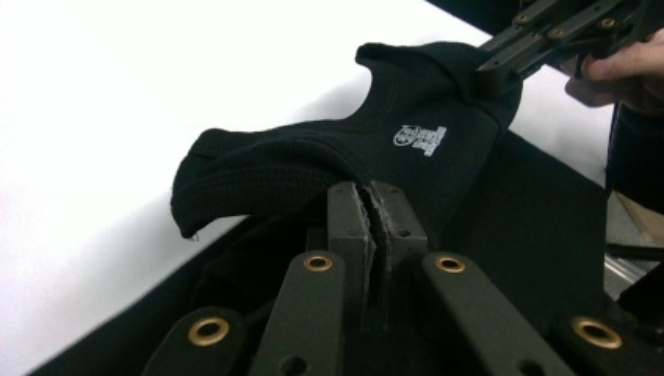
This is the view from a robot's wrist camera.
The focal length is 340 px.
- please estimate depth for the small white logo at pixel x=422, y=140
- Roughly 17.1 centimeters from the viewpoint.
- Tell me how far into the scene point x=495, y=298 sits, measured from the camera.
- Approximately 6.2 centimeters.
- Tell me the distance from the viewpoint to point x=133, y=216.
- Depth: 18.1 centimeters.
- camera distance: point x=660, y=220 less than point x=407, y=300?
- no
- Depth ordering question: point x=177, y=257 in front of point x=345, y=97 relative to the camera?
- yes
